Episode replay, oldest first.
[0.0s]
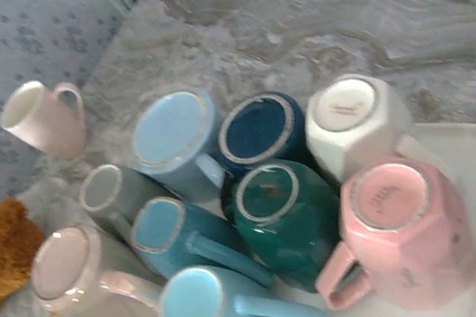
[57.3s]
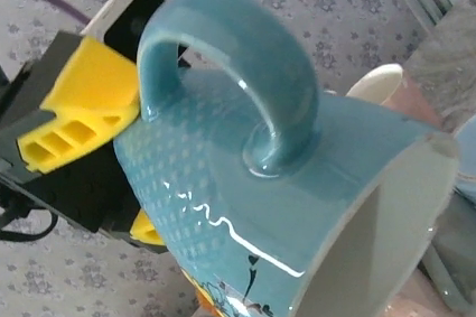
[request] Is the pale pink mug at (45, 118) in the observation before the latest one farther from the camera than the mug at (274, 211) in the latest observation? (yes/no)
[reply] Yes
